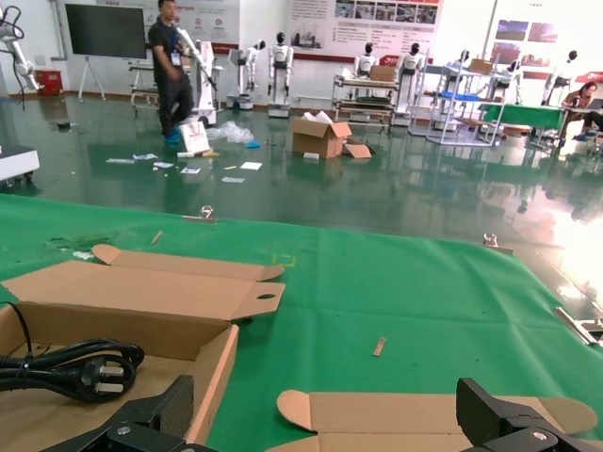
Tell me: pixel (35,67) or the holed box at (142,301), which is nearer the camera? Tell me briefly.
I'd say the holed box at (142,301).
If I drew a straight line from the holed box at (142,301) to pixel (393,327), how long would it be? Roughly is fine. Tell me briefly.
roughly 32 cm
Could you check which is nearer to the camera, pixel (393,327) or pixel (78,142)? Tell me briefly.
The nearer one is pixel (393,327).
